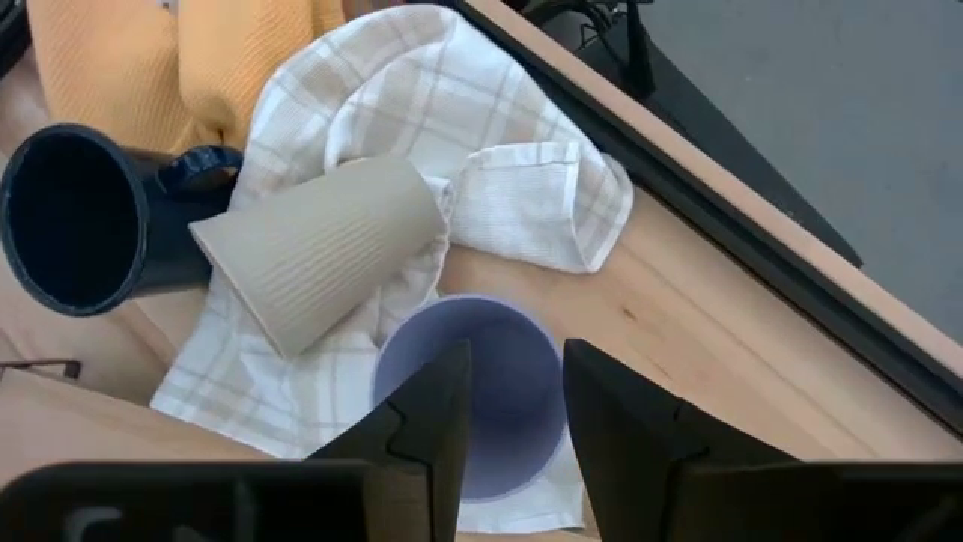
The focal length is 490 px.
If this photo were turned upside down, would the navy mug at x=83, y=196 show up to the left or right of the beige cup at x=321, y=247?
Answer: right
If you removed whichever of the beige cup at x=321, y=247 or the navy mug at x=83, y=196 is further left in the image, which would remain?
Answer: the beige cup
